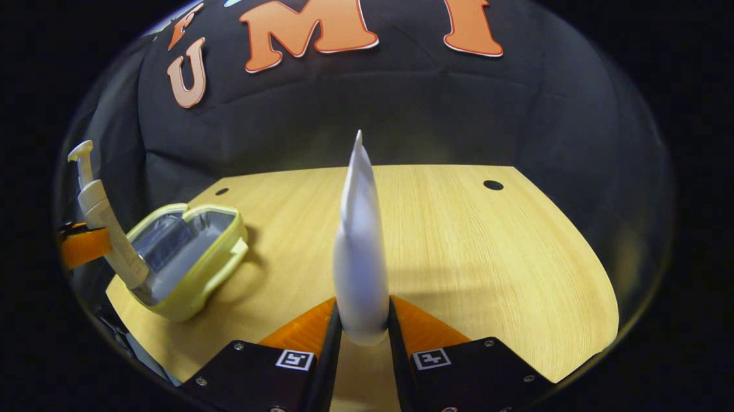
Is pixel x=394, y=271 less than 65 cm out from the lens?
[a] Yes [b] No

a

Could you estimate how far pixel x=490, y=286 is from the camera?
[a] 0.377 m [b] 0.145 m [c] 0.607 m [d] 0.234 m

d

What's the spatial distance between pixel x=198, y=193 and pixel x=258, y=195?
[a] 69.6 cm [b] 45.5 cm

b

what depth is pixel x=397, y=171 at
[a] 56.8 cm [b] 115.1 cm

a

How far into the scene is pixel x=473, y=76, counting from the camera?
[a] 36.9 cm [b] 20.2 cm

a

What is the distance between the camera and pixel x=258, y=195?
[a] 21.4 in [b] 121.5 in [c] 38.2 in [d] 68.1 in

a

